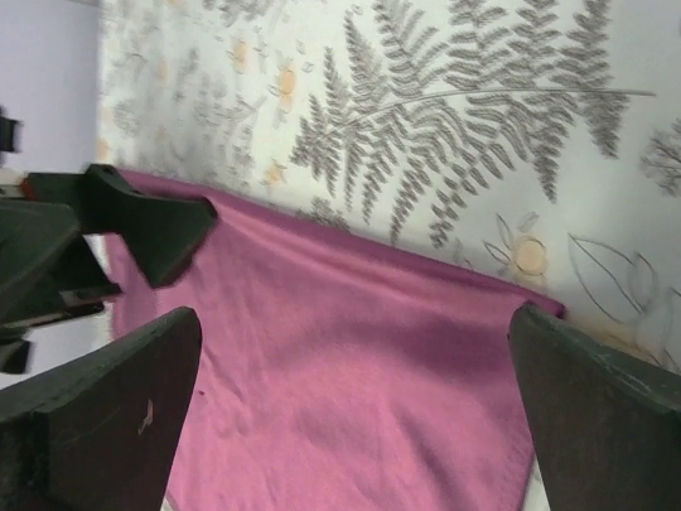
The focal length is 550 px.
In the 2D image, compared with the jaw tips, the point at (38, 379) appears lower.
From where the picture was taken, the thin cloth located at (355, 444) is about 22.0 cm away.
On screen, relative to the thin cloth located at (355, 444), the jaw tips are higher.
